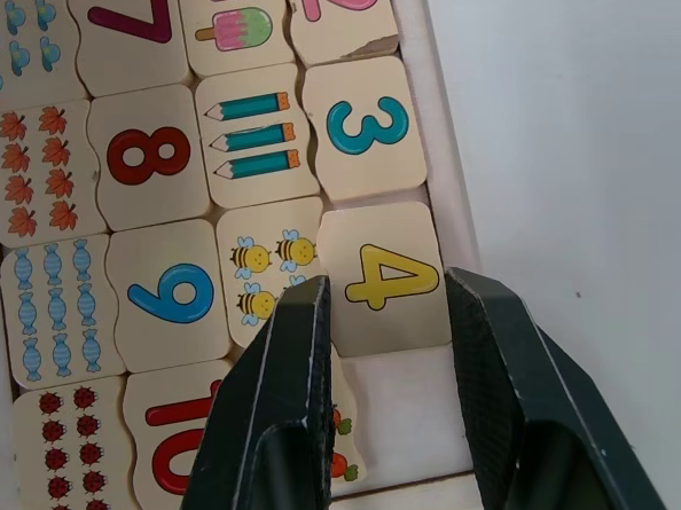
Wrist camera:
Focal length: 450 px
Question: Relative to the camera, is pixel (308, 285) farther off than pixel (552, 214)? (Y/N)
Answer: N

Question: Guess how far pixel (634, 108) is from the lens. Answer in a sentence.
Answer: From the viewpoint of this photo, pixel (634, 108) is 11.9 centimeters away.

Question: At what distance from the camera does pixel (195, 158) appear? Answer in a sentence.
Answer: The camera is separated from pixel (195, 158) by 11.4 centimeters.

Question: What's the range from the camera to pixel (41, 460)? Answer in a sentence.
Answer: Along the camera's viewing axis, pixel (41, 460) is 11.0 centimeters out.

